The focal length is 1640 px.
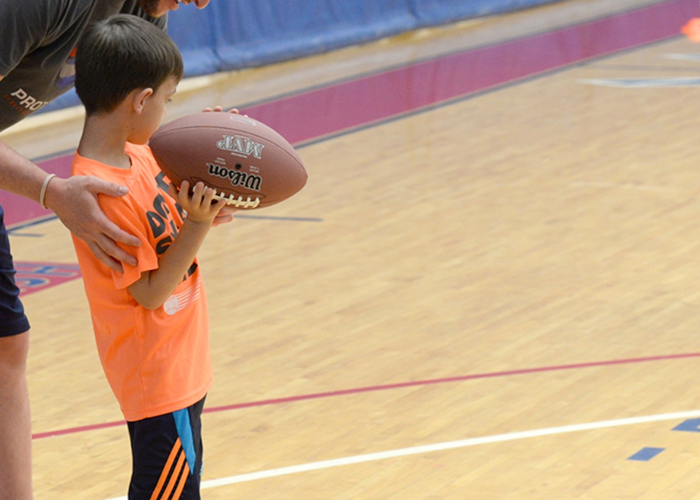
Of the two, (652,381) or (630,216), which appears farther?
(630,216)

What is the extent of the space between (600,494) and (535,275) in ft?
7.48

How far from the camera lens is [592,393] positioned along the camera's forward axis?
15.9 feet

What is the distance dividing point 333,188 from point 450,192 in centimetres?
58

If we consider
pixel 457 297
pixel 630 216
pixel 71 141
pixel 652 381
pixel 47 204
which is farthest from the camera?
pixel 71 141

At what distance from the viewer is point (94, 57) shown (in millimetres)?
2878

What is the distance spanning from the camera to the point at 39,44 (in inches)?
117

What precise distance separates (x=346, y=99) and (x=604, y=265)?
14.5 feet

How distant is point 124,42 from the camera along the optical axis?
9.39 ft

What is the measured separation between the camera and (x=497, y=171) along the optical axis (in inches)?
324

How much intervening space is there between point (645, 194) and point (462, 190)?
2.78 ft

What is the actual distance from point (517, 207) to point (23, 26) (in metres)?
4.75

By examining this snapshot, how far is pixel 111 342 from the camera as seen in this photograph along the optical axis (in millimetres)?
2983

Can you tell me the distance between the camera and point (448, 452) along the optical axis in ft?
14.3

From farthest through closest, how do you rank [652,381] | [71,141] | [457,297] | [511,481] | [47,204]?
[71,141] > [457,297] > [652,381] > [511,481] > [47,204]

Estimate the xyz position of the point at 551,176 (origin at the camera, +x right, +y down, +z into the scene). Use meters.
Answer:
(0.98, -0.36, 8.08)

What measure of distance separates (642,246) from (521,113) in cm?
334

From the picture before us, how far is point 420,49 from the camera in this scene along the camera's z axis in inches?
505

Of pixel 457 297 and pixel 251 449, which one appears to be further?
pixel 457 297

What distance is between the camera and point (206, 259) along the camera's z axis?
6.70m

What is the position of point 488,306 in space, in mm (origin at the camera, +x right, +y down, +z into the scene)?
(487, 199, 5840)

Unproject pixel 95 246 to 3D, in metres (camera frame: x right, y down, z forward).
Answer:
(-0.44, -0.01, 2.84)

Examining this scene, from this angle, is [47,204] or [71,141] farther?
[71,141]
